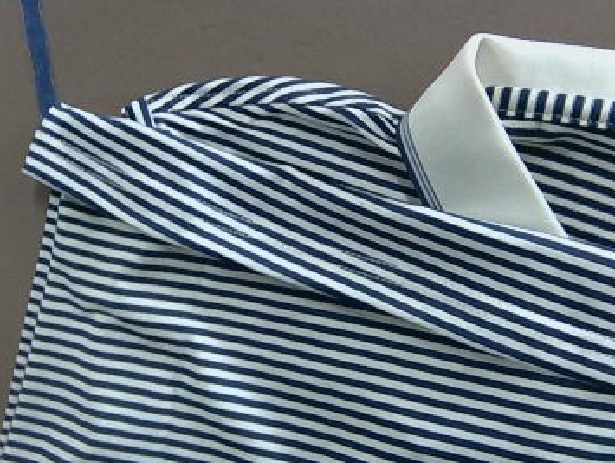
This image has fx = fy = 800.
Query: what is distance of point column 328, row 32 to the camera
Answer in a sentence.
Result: In camera coordinates, point column 328, row 32 has a depth of 13.0 inches.
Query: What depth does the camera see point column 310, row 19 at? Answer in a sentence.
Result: In camera coordinates, point column 310, row 19 has a depth of 13.1 inches.
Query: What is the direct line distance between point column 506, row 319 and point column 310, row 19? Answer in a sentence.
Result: The direct distance between point column 506, row 319 and point column 310, row 19 works out to 5.7 inches.
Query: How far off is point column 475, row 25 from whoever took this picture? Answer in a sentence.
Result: From where the picture was taken, point column 475, row 25 is about 12.6 inches away.
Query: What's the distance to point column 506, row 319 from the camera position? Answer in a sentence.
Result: Point column 506, row 319 appears at a camera distance of 11.9 inches.
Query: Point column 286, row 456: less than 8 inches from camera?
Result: No
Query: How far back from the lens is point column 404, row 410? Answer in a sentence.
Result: Relative to the camera, point column 404, row 410 sits at a depth of 12.3 inches.
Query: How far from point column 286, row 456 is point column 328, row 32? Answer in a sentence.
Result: Point column 286, row 456 lies at a distance from point column 328, row 32 of about 6.8 inches.
